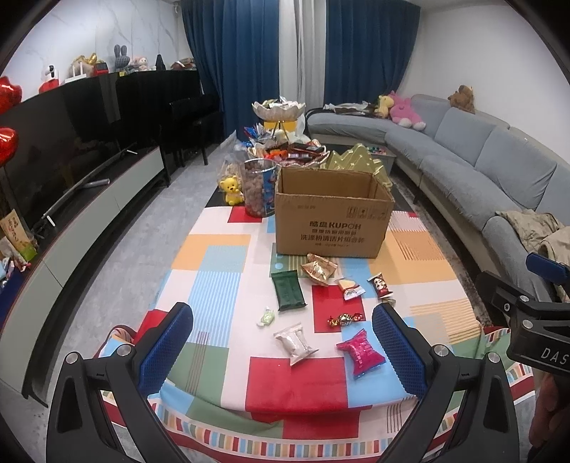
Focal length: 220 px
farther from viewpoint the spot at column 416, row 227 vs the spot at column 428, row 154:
the spot at column 428, row 154
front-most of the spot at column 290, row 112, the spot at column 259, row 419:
the spot at column 259, row 419
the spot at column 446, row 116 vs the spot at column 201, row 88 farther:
the spot at column 201, row 88
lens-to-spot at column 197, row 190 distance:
163 cm
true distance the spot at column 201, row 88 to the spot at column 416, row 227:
299 cm
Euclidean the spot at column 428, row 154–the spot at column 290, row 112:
115 cm
